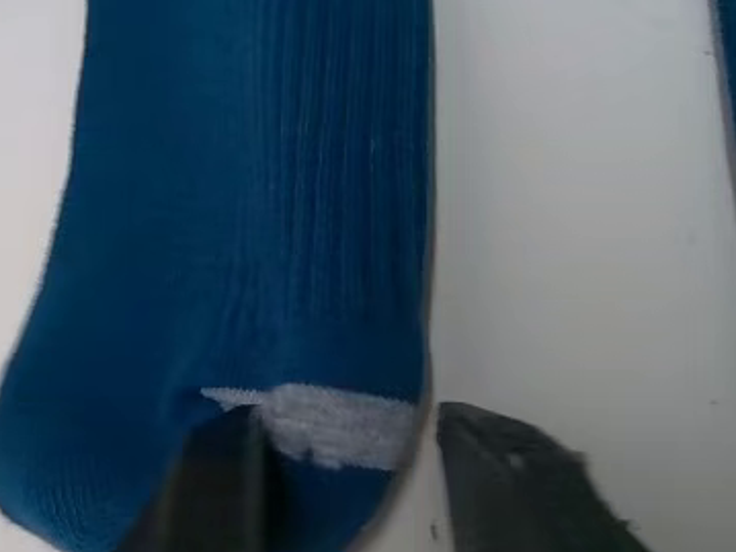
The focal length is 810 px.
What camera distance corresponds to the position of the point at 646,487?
0.297 ft

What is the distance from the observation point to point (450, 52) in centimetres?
12.6

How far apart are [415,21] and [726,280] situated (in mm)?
59

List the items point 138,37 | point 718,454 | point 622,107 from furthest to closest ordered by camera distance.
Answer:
point 138,37 > point 622,107 > point 718,454

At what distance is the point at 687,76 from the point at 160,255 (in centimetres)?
7.6

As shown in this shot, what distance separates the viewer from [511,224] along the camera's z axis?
0.362 feet

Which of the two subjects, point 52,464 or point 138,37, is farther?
point 138,37

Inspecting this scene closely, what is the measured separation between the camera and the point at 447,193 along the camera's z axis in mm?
115

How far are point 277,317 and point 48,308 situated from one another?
4.3 cm

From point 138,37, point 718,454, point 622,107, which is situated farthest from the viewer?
point 138,37

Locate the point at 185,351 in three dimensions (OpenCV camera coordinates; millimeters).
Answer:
(-25, 10, 110)

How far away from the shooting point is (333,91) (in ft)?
0.382

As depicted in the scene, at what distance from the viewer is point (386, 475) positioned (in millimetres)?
96

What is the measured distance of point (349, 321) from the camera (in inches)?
4.01

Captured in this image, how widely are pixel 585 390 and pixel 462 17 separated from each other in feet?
0.202

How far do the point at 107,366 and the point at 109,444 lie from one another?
13mm

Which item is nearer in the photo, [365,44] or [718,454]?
[718,454]

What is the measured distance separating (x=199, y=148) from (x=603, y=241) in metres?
0.062

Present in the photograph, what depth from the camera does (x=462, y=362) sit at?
103 millimetres

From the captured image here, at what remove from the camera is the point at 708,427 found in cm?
9.1

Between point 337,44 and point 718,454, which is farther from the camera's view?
point 337,44

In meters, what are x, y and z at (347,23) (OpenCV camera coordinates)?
(-0.003, -0.037, 0.123)

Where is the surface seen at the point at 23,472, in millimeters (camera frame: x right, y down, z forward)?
(-48, 27, 107)
